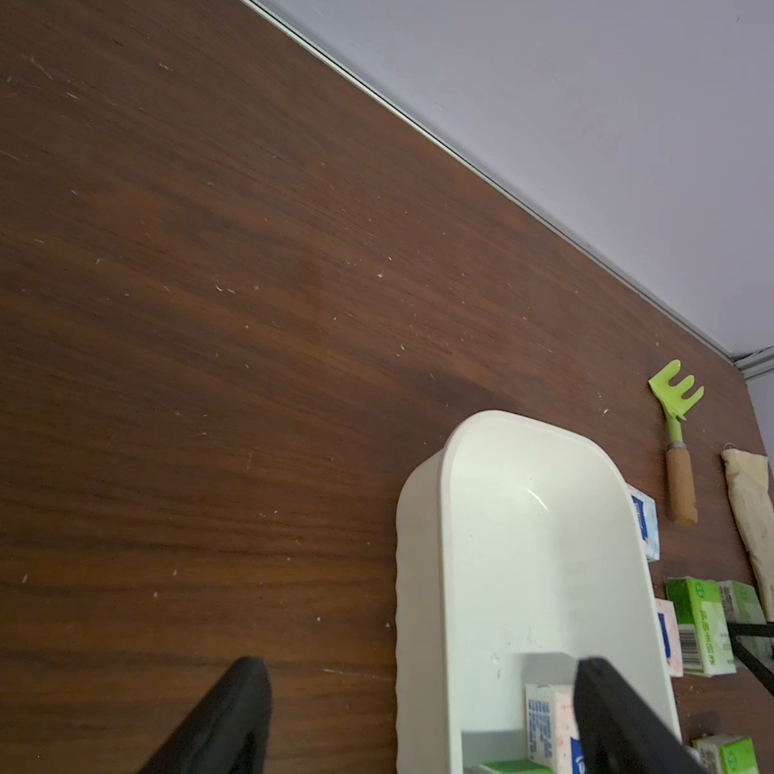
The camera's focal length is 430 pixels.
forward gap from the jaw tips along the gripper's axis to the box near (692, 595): 0.207 m
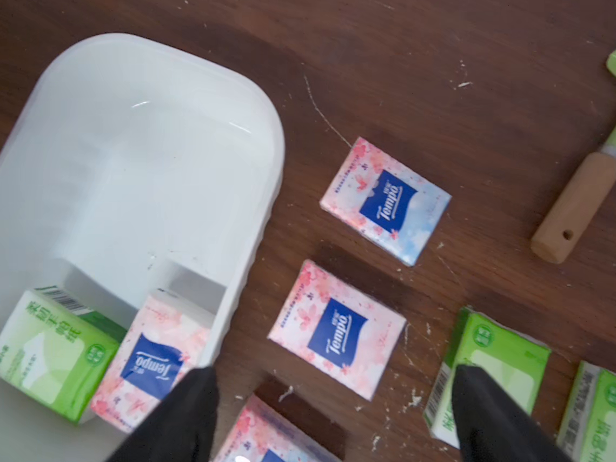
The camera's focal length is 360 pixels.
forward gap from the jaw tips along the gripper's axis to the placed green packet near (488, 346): 0.100 m
